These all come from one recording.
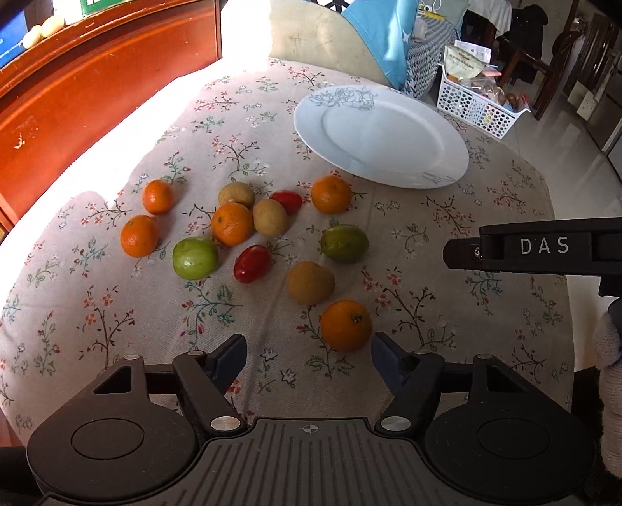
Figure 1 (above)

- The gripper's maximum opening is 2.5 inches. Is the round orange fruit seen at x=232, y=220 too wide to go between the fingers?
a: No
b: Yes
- a
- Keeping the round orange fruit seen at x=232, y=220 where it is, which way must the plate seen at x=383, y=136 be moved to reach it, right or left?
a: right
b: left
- b
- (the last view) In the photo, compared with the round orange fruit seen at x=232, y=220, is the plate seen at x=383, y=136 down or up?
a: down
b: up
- b
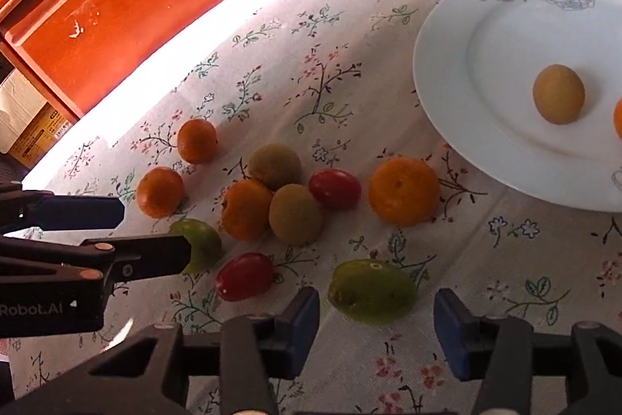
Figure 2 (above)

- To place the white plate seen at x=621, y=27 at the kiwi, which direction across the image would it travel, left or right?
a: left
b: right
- a
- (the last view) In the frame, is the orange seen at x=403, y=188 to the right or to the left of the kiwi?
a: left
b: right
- b
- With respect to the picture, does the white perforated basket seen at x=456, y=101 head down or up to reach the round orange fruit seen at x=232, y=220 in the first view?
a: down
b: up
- a
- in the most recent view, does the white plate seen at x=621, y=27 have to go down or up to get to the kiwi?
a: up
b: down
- b
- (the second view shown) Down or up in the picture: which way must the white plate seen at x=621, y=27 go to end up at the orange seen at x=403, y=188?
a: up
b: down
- b
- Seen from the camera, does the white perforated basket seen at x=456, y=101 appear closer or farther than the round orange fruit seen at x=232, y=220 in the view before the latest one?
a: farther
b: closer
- a
